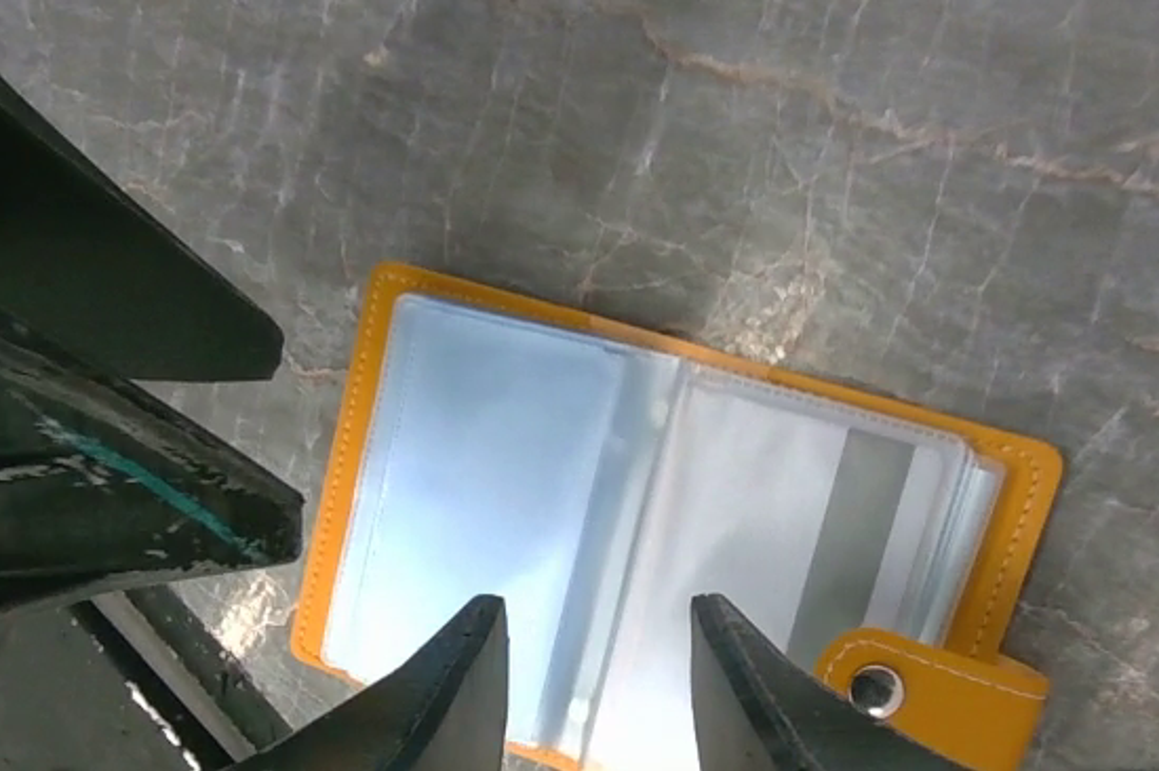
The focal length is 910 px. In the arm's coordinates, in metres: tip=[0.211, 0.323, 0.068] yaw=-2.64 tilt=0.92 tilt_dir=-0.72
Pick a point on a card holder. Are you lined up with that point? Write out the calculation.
Card holder: pixel (595, 472)
Going straight down, the gripper lands at: (706, 578)
Error right in the picture ≈ -0.021 m
Error up in the picture ≈ 0.023 m
Picture right, in the arm's axes = (cos(yaw), sin(yaw)) = (cos(-2.64), sin(-2.64)) = (-0.877, -0.481)
Picture up, in the arm's axes = (-sin(yaw), cos(yaw)) = (0.481, -0.877)
Move = error right * picture right + error up * picture up = -0.021 * (-0.877, -0.481) + 0.023 * (0.481, -0.877) = (0.029, -0.010) m
Goal = tip + move = (0.211, 0.323) + (0.029, -0.010) = (0.240, 0.313) m
Distance to move = sqrt(0.029^2 + (-0.010)^2) = 0.031 m
Lined up (within 0.02 m)? 0.031 >= 0.02, so no
